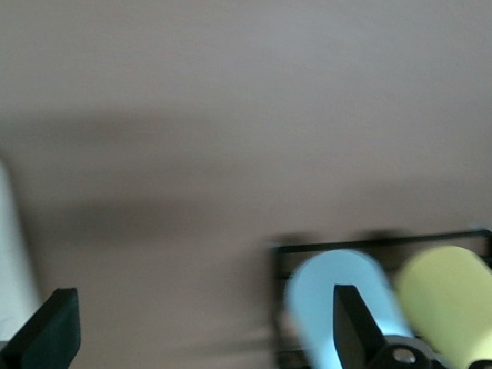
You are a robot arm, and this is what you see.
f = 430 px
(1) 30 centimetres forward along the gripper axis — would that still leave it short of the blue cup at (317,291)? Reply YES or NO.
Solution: NO.
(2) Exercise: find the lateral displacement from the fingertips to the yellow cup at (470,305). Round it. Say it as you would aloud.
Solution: Seventeen centimetres right.
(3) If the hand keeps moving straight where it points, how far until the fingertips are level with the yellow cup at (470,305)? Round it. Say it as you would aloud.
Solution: Thirteen centimetres.
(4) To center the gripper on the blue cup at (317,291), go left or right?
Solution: Right.
